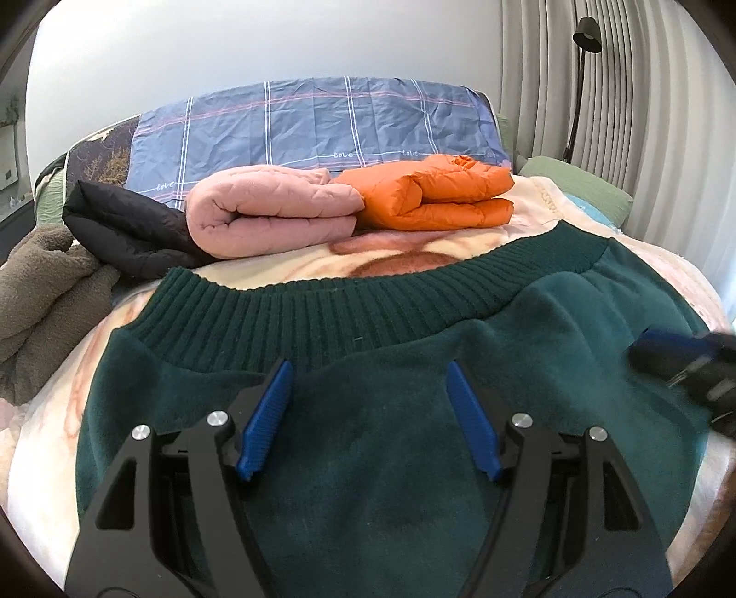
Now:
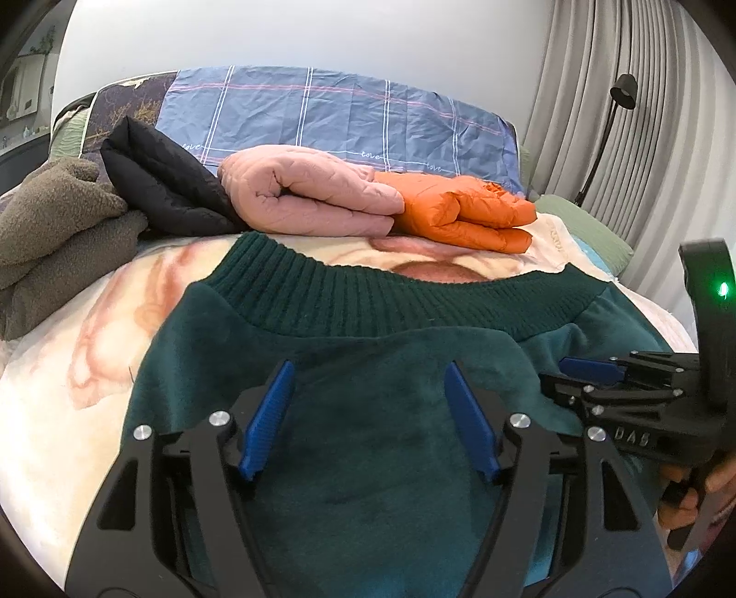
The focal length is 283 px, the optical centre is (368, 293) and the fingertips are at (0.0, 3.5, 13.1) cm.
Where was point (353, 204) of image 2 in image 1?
[306, 211]
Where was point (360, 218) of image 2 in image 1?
[318, 224]
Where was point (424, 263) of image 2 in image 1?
[389, 259]
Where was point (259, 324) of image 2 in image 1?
[179, 365]
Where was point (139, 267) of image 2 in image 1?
[115, 319]
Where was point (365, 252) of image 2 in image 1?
[322, 260]
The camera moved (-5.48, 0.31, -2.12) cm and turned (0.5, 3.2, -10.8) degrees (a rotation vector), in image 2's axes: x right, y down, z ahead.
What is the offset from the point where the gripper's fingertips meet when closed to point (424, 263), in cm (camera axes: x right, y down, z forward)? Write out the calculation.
Same point in image 1: (389, 259)
Lens distortion: small
Corrected for the turn = (389, 259) rotated by (-0.5, -3.2, 10.8) degrees = (379, 265)
Parallax in x = 379 − 424 = -45 px
Pixels from centre = 379 − 368 = 11 px
Depth = (focal length × move right − pixels from centre × move ahead) ÷ parallax = (283 × (-5.48) − 11 × (-2.12)) ÷ (-45) = (-1550.84 − (-23.32)) ÷ (-45) = -1527.52 ÷ (-45) = 33.9 cm
Right of the camera = (x − centre x) × depth ÷ focal length = (424 − 368) × 33.9 ÷ 283 = 6.7 cm
Down from the camera = (y − centre y) × depth ÷ focal length = (263 − 293) × 33.9 ÷ 283 = -3.6 cm
From the fingertips = (right, down, depth) − fingertips = (6.7, -3.6, 33.9) − (0.0, 3.5, 13.1) = (6.7, -7.1, 20.8) cm
Between the fingers? no
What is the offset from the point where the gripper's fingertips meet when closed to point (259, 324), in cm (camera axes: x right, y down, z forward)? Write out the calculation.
Same point in image 1: (179, 365)
Lens distortion: too large to triangulate
Depth ≈ 13.6 cm
Right of the camera ≈ -5.5 cm
Down from the camera ≈ 1.6 cm
From the fingertips = (right, down, depth) − fingertips = (-5.5, 1.6, 13.6) − (0.0, 3.5, 13.1) = (-5.5, -1.9, 0.5) cm
Between the fingers? no
